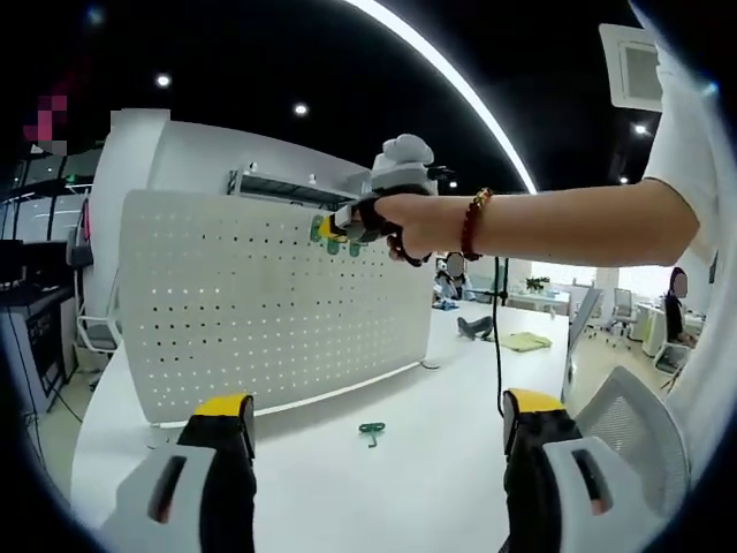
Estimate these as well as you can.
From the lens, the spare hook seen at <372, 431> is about 357 millimetres away.
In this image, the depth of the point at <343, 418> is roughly 396 millimetres.
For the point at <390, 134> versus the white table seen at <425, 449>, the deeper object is the point at <390, 134>.
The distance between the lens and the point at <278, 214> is 362 millimetres.
